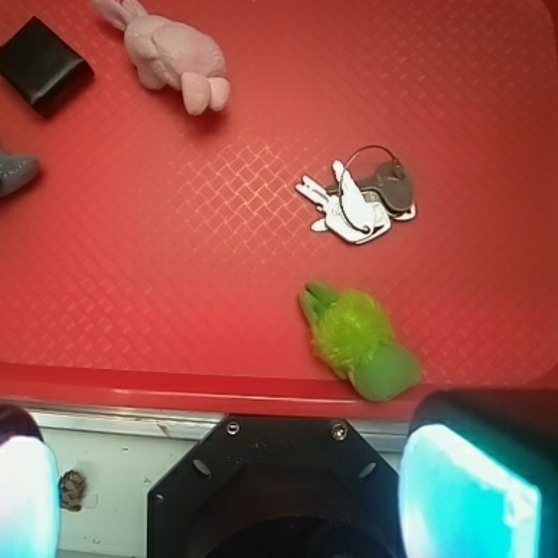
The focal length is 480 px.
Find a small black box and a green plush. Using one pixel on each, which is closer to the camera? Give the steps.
Small black box: at (41, 62), depth ~ 29.3 cm
Green plush: at (356, 339), depth ~ 25.6 cm
Comparison: 25.6 < 29.3
Closer: green plush
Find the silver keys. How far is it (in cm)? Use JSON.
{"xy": [359, 199], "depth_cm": 29.0}
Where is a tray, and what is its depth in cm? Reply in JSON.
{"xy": [206, 329], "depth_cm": 29.0}
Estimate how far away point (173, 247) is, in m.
0.294
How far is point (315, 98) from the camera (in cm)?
30.0
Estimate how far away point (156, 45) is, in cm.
27.6
